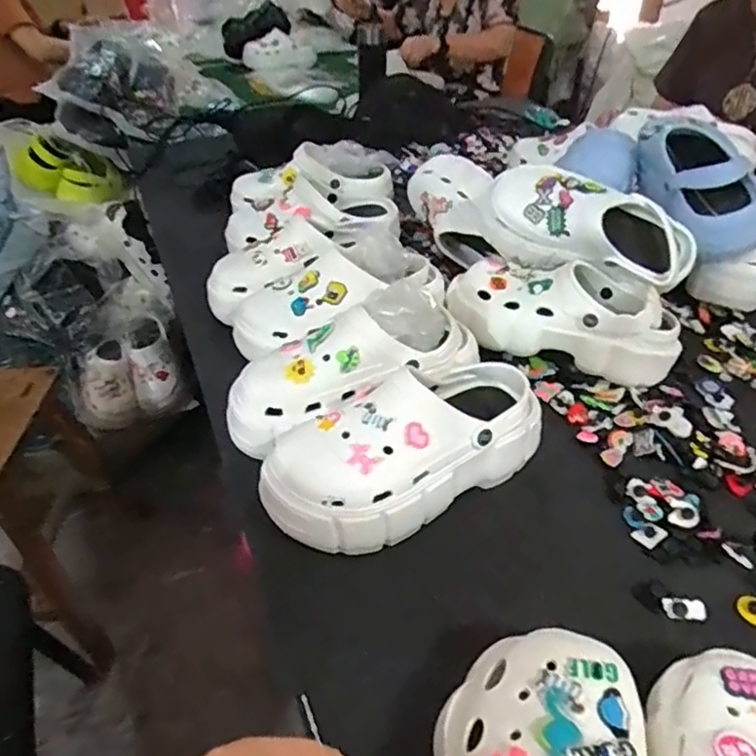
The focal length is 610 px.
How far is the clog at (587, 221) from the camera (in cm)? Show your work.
Edge pixels: (478, 202), (696, 246)
Actual size ≈ 26.1 cm
Apparent size = √((696 - 478)² + (246 - 202)²) = 222 px
Depth = focal length · actual size / apparent size = 610 · 26.1 / 222 = 71.7 cm
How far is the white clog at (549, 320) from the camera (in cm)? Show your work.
Edge pixels: (449, 283), (682, 347)
Actual size ≈ 28.2 cm
Apparent size = √((682 - 449)² + (347 - 283)²) = 242 px
Depth = focal length · actual size / apparent size = 610 · 28.2 / 242 = 71.1 cm
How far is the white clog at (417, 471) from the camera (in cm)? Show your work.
Edge pixels: (276, 523), (528, 379)
Actual size ≈ 25.6 cm
Apparent size = √((528 - 276)² + (523 - 379)²) = 290 px
Depth = focal length · actual size / apparent size = 610 · 25.6 / 290 = 53.8 cm
